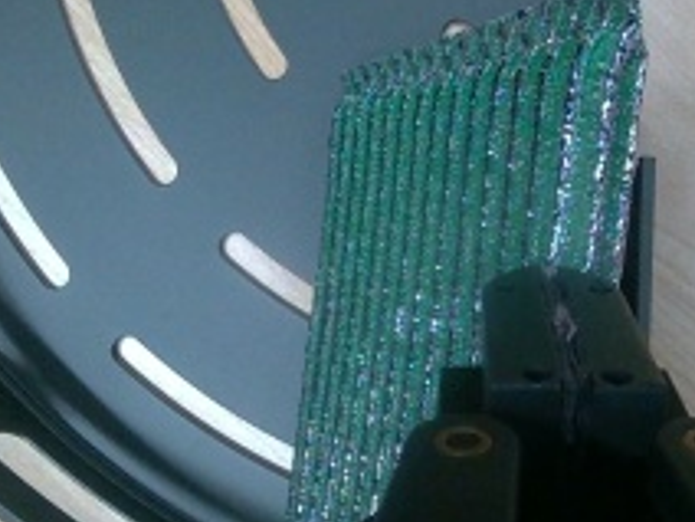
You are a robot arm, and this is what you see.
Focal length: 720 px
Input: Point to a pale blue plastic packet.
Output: I can't see the pale blue plastic packet here.
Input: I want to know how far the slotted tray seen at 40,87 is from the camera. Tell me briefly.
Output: Depth: 209 millimeters.
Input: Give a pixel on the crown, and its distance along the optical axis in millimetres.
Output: I can't see the crown here.
